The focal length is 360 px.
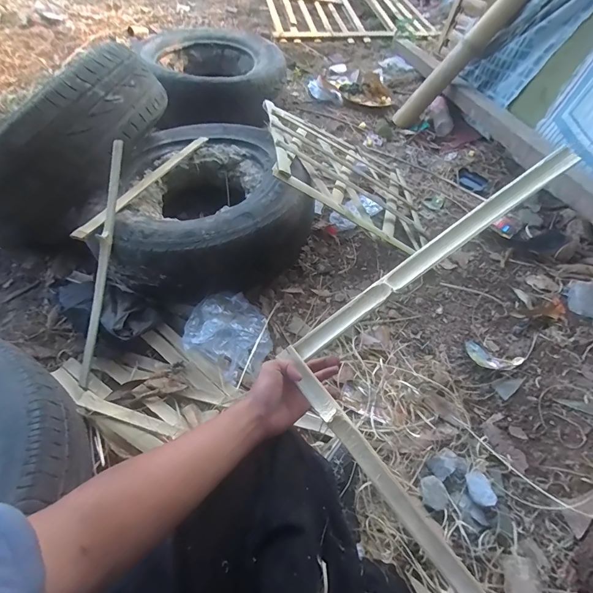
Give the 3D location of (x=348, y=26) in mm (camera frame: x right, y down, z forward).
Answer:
(303, -1579, 2118)

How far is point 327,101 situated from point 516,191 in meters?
1.218

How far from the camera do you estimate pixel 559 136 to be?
1.065 meters

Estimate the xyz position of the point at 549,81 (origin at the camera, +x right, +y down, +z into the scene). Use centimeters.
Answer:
(80.5, -68.4, 115.4)

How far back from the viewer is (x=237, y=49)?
1556 mm

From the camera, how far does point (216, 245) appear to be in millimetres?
736

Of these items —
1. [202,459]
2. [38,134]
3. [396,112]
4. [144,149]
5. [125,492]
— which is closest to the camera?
[125,492]

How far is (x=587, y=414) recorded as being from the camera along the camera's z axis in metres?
0.690

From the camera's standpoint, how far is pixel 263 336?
2.490 feet

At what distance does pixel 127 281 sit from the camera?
815 mm

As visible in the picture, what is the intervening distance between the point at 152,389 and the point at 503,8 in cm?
158.8

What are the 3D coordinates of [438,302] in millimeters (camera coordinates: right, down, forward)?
(351, 14, 895)

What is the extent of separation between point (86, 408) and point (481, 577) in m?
0.698

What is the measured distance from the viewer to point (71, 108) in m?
0.750

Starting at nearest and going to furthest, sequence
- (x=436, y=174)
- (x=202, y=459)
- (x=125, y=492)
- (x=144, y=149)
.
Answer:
1. (x=125, y=492)
2. (x=202, y=459)
3. (x=144, y=149)
4. (x=436, y=174)

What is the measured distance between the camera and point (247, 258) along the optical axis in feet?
2.628

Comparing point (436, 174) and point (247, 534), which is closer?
point (247, 534)

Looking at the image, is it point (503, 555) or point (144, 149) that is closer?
point (503, 555)

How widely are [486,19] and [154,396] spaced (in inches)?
62.02

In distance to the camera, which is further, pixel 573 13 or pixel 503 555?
pixel 573 13

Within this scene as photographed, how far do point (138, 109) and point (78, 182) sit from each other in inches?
8.67

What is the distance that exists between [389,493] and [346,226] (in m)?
0.759

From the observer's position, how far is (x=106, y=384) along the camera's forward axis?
757mm
